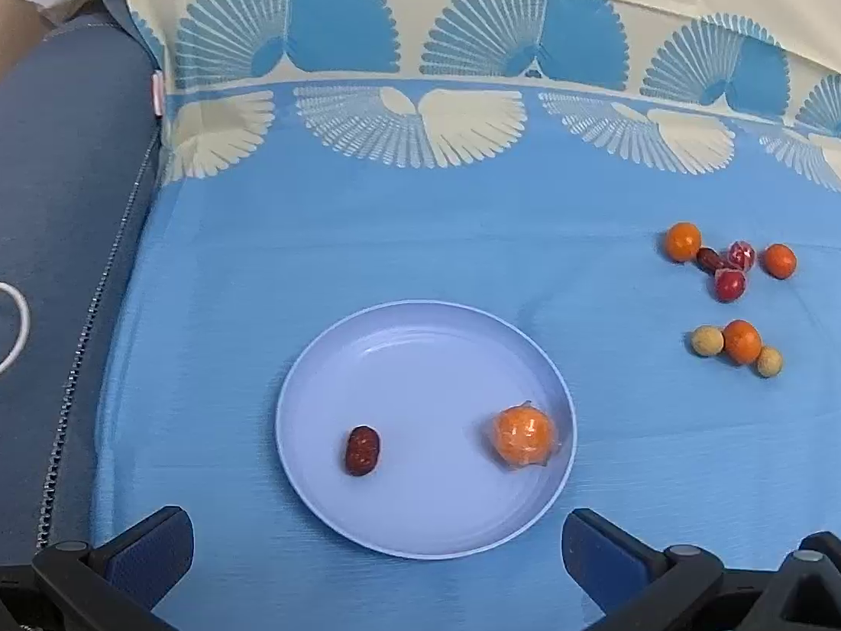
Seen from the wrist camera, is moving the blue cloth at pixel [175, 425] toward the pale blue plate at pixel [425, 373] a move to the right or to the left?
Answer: Right
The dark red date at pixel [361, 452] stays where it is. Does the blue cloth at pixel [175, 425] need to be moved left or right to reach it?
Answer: Right
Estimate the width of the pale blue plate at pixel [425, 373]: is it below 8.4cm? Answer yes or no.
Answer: No
